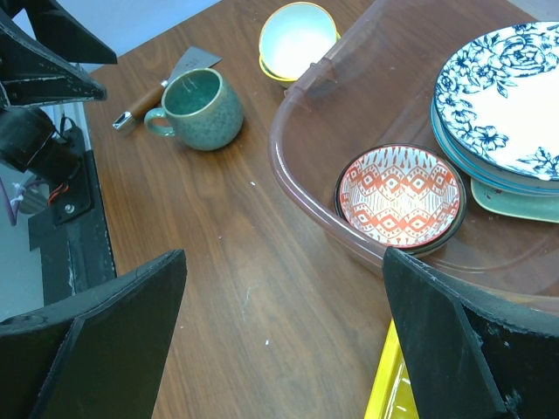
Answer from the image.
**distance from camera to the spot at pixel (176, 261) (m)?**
~0.136 m

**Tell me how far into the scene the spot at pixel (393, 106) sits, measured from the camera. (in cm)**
~48.4 cm

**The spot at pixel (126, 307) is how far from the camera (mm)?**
~94 mm

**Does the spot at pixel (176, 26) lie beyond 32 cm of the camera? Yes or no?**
yes

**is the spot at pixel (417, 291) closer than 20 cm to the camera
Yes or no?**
yes

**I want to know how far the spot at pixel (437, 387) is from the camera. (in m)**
~0.096 m

